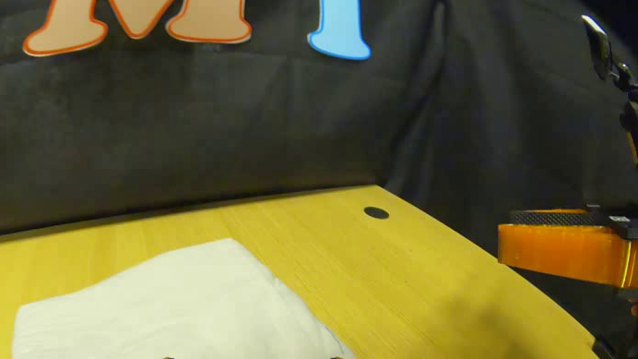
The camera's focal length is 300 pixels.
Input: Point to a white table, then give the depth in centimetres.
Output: no white table in this image
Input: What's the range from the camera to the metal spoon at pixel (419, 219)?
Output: not in frame
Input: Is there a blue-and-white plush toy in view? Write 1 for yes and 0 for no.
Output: 0
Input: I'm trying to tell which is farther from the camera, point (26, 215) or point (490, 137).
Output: point (490, 137)
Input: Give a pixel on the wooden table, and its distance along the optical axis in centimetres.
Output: (432, 300), 35.7 centimeters
